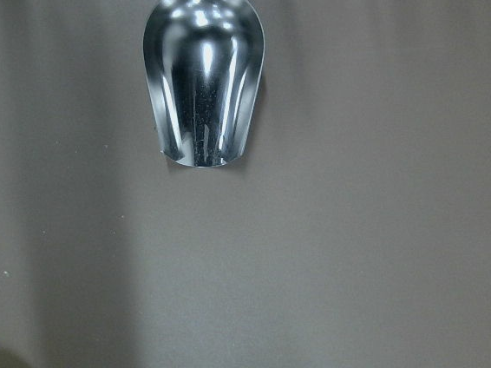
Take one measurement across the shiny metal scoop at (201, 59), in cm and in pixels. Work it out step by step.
Actual span ≈ 9.3 cm
Edge pixels: (145, 59), (262, 59)
Span in the image = 262 − 145 = 117 px
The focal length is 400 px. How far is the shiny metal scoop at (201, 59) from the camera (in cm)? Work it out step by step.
Distance from the camera = focal length × actual span / span in the image = 400 × 9.3 / 117 = 31.8 cm
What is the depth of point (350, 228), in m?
0.358
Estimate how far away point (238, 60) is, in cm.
31.8
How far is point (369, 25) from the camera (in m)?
0.355
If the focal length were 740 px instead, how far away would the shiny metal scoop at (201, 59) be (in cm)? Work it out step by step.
Distance from the camera = focal length × actual span / span in the image = 740 × 9.3 / 117 = 58.8 cm
